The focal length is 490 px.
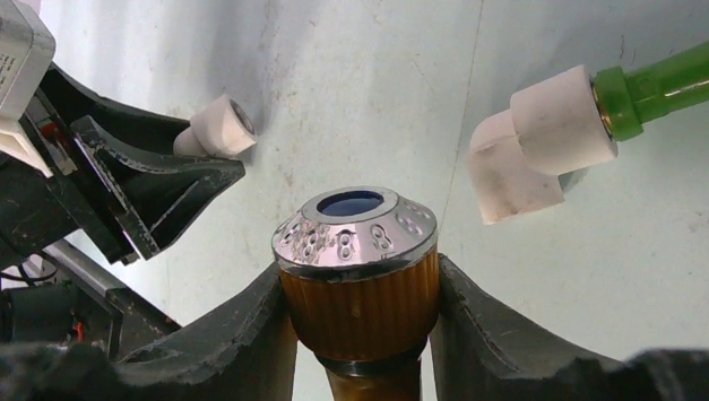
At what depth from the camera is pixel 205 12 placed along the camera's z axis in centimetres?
39.6

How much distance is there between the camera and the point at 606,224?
19.5cm

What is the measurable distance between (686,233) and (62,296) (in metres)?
0.538

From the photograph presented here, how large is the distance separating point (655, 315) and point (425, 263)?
5.05 inches

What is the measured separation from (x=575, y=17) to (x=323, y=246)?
0.170 m

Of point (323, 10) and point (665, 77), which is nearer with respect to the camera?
point (665, 77)

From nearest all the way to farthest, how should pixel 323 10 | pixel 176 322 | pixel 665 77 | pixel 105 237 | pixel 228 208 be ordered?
pixel 665 77 → pixel 105 237 → pixel 323 10 → pixel 228 208 → pixel 176 322

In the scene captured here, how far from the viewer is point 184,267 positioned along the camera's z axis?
39.8 centimetres

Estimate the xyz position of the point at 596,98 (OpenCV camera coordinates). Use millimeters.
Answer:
(86, -36, 169)

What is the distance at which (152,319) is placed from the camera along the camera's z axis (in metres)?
0.427

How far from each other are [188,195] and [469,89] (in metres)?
0.183

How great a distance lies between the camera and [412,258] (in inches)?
4.01

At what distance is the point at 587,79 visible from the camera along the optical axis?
171 mm

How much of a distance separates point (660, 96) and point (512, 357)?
136 millimetres

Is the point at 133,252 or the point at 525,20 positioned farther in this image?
the point at 133,252

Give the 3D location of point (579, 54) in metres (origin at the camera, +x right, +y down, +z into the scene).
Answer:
(0.096, -0.062, 0.205)

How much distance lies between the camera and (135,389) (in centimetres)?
4.8

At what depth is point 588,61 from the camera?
202 millimetres

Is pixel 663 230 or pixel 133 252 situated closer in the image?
pixel 663 230

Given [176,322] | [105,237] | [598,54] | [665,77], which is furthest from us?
[176,322]

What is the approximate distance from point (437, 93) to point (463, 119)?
0.021m

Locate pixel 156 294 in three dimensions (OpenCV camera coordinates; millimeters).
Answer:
(-172, 82, 425)

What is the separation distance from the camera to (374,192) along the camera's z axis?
12.0 centimetres
